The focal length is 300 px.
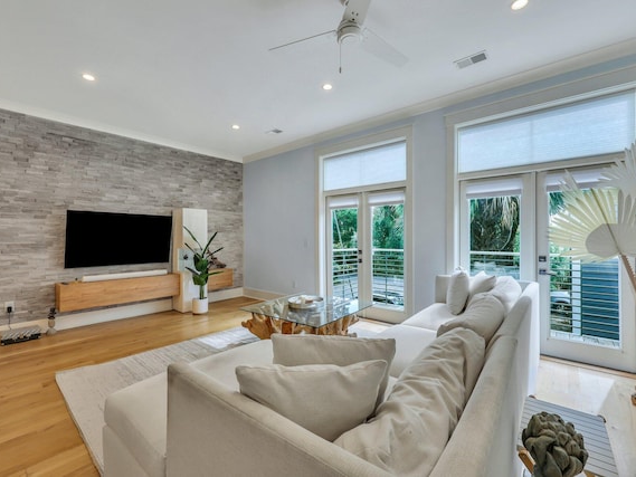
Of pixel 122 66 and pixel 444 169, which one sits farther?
pixel 444 169

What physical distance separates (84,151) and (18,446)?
3786mm

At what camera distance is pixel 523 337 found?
5.48ft

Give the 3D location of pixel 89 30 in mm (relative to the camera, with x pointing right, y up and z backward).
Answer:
(-1822, 1659, -2336)

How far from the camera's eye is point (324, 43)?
99.0 inches

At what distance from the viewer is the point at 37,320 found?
383cm

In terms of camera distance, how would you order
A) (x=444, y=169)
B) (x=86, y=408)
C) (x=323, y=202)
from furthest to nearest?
(x=323, y=202), (x=444, y=169), (x=86, y=408)

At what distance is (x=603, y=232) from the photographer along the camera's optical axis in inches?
85.0

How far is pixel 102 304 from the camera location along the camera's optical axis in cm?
409

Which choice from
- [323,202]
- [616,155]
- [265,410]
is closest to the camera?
[265,410]

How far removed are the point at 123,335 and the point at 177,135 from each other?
311 cm

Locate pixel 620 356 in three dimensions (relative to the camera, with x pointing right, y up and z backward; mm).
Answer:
(2780, -1088, -2764)

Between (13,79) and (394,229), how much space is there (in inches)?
185

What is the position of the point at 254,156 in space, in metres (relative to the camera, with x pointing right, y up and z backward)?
(-1.29, 1.65, -5.96)

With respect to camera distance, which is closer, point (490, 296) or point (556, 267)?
point (490, 296)

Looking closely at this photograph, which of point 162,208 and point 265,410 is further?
point 162,208

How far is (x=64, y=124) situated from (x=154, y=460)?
4.72m

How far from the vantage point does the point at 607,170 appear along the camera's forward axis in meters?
2.35

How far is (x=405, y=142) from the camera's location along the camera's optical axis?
4.09 m

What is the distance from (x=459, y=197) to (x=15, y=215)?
553cm

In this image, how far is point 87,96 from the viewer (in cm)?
344

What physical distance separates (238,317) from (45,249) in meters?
2.72

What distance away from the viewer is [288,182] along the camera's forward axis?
213 inches
